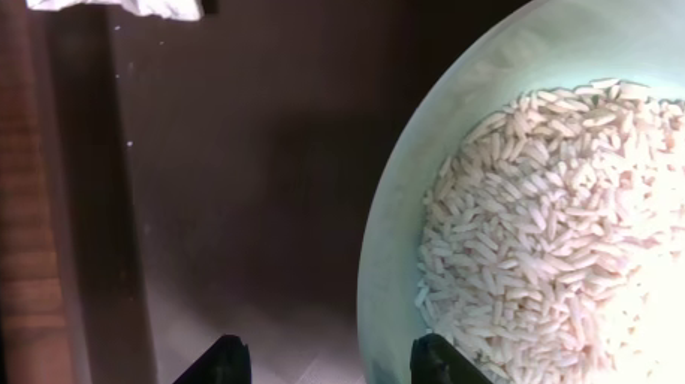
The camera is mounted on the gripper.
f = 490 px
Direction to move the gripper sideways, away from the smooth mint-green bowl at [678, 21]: left.
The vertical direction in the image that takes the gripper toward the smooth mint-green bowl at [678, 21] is up.
